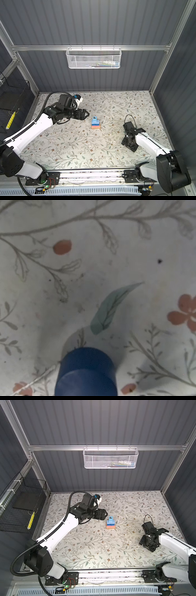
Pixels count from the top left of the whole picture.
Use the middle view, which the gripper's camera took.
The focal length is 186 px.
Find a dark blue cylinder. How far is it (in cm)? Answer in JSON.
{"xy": [86, 385], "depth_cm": 8.4}
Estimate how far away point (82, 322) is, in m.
0.091
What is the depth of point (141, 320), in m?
0.088
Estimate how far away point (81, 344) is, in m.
0.095
